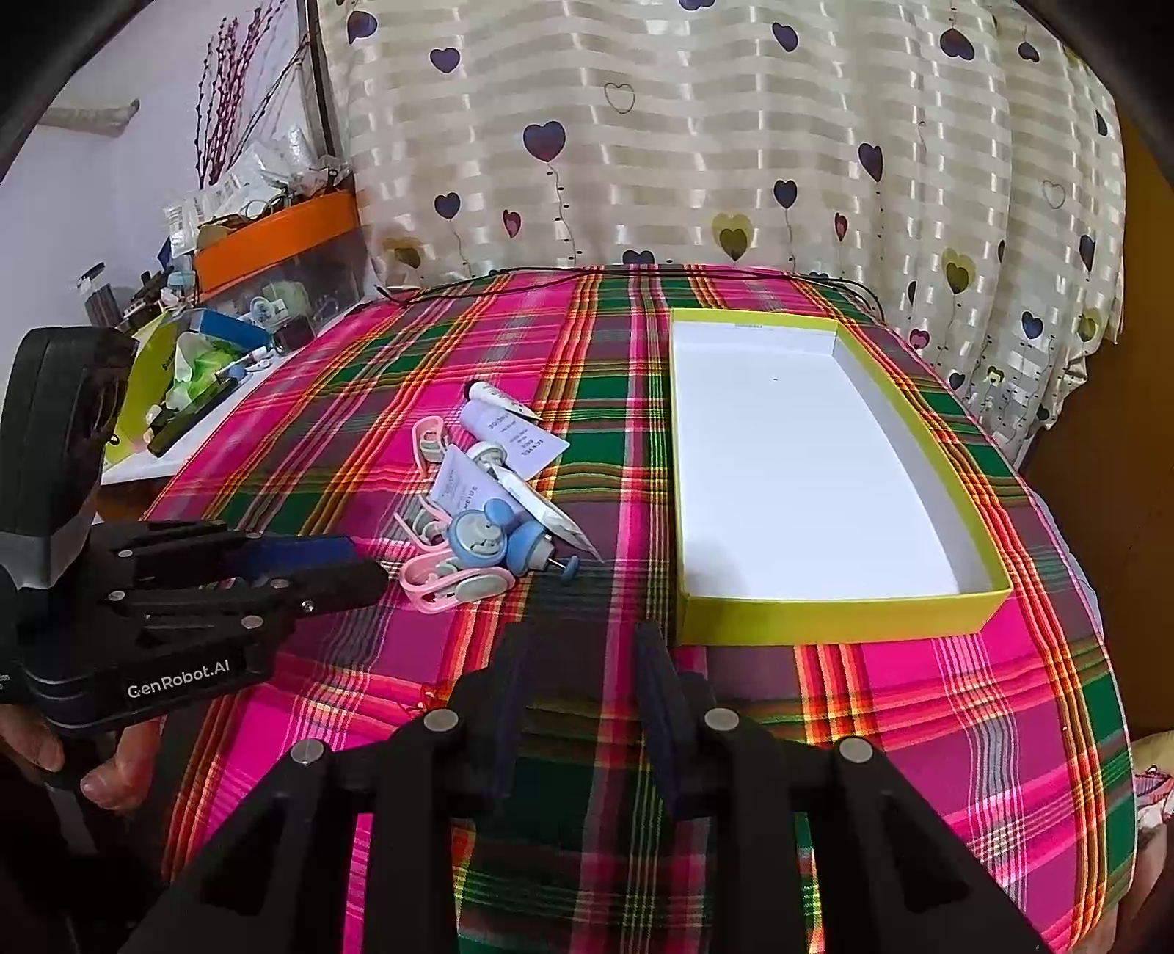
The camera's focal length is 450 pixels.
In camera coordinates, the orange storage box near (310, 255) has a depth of 52.1 centimeters.
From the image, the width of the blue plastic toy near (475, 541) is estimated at 2.3 centimeters.
